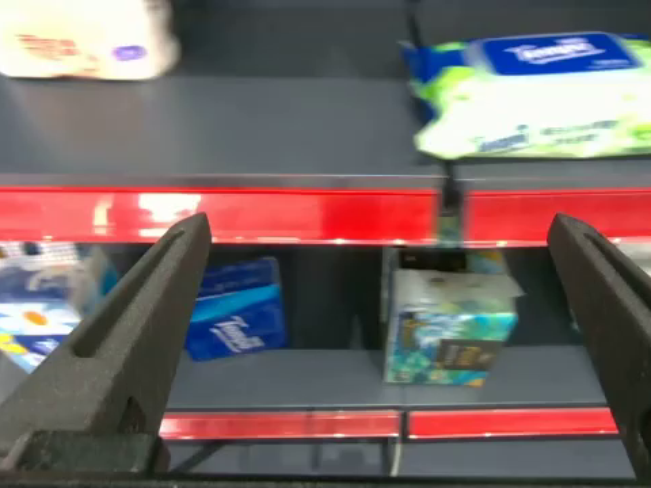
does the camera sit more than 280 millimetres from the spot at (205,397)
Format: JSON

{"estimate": true}

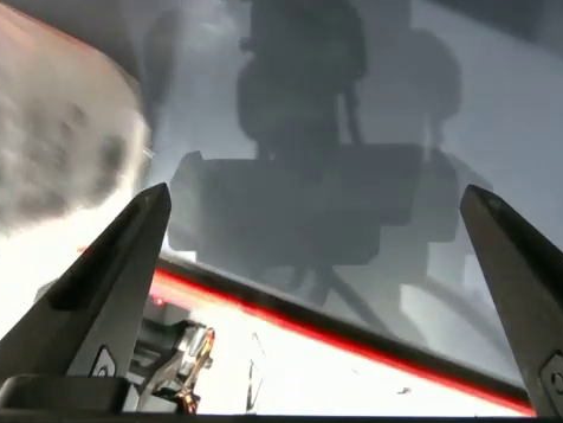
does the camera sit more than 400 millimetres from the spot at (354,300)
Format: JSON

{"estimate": false}

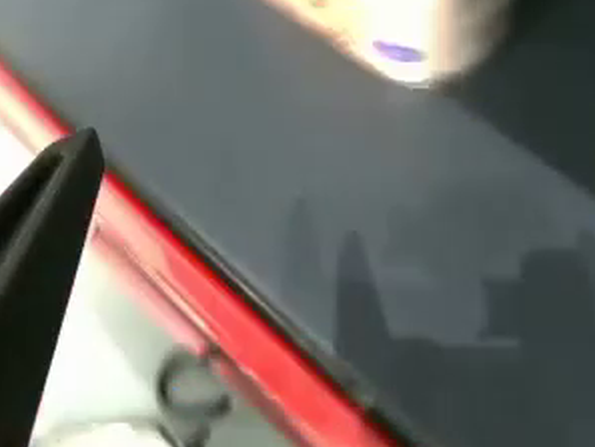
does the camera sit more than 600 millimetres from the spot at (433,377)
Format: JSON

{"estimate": false}

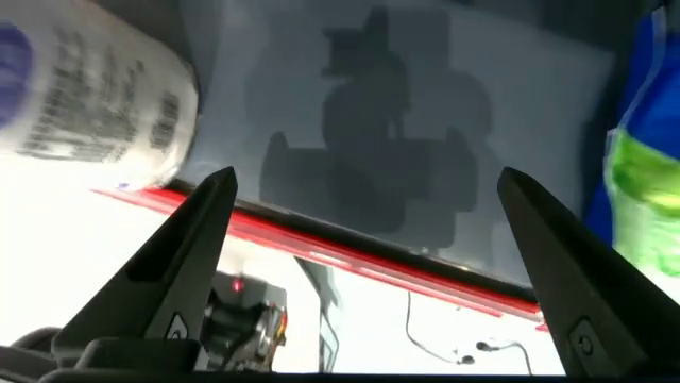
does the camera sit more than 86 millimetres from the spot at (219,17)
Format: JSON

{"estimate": true}

